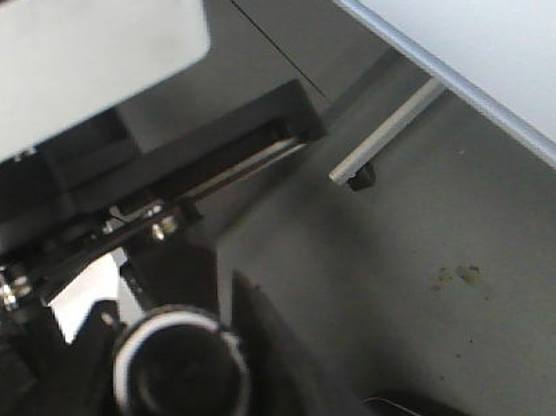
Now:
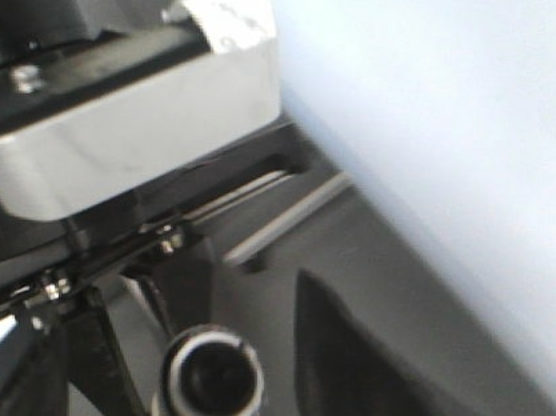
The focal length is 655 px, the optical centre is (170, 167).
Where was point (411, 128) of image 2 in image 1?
[502, 15]
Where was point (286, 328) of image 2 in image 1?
[399, 243]
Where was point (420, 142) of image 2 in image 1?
[515, 29]
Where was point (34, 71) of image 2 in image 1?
moved
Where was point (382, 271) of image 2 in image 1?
[499, 170]
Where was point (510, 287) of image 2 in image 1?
out of view
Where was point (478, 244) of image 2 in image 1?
out of view
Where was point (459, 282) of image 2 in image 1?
out of view
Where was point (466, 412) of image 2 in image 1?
on the gripper
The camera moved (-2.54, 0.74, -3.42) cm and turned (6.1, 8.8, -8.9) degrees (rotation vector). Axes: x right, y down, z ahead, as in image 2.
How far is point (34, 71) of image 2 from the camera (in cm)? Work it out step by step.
Match in image 1: it moved, so can't triangulate
Depth by eye ≈ 14.0 cm
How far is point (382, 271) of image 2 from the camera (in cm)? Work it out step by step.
Match in image 1: (499, 170)
Lens distortion: small
Corrected for the turn = (499, 170) rotated by (-6.1, -8.8, 8.9) degrees = (375, 278)
Shift in x = 375 - 382 = -7 px, too small to triangulate
Depth by eye ≈ 122.0 cm
